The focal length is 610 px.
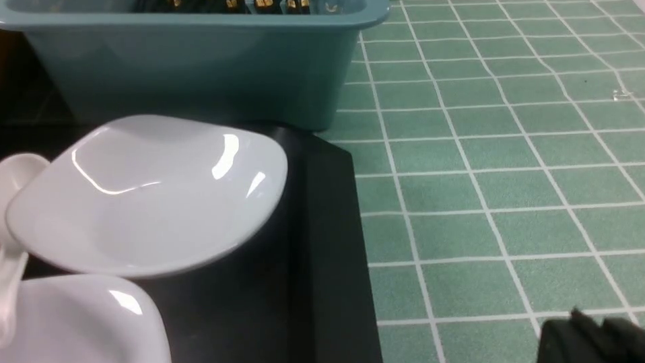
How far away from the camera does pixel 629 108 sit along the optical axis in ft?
1.450

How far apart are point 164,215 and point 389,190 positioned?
13.1cm

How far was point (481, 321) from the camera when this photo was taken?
28.6 centimetres

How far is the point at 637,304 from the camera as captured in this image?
292mm

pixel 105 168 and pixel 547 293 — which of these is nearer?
pixel 547 293

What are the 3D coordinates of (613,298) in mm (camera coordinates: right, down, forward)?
(145, 58, 296)

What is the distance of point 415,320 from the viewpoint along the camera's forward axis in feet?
0.943

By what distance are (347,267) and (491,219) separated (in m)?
0.110

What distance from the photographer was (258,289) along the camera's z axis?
1.002 feet

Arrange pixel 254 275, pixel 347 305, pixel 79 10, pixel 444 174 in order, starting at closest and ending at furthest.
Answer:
pixel 347 305 → pixel 254 275 → pixel 444 174 → pixel 79 10

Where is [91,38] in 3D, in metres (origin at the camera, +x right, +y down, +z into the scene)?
(-0.124, -0.077, 0.345)

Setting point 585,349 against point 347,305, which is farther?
point 347,305

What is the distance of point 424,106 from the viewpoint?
0.449m

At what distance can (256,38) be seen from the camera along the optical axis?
1.140ft

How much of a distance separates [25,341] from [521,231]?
9.78 inches

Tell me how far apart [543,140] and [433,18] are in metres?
0.216

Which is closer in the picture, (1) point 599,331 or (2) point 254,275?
(1) point 599,331

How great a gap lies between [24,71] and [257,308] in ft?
0.921

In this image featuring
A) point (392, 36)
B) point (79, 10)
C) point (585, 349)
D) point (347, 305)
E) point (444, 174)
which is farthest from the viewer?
point (392, 36)

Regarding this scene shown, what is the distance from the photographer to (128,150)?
1.182 feet

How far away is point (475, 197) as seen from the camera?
14.28 inches

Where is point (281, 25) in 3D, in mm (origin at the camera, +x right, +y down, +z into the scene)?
(-22, -84, 333)

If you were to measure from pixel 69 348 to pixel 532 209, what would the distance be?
0.252 m
